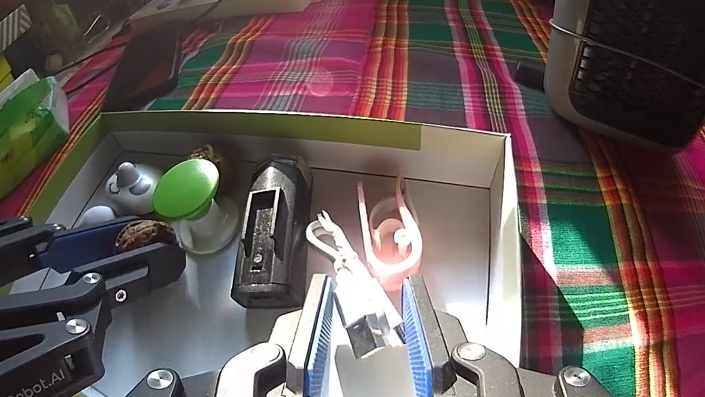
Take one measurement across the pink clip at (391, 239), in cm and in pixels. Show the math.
Actual size ≈ 3.8 cm
Edges: (386, 198), (399, 290)
Size in pixels = √((399 − 386)² + (290 − 198)²) = 93 px
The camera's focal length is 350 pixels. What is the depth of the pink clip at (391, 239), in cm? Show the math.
Distance = focal length × actual size / size in pixels = 350 × 3.8 / 93 = 14.3 cm
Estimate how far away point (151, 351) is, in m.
0.12
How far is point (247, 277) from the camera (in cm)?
12.5
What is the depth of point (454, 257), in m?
0.14
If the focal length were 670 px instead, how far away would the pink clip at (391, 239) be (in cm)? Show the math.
Distance = focal length × actual size / size in pixels = 670 × 3.8 / 93 = 27.4 cm
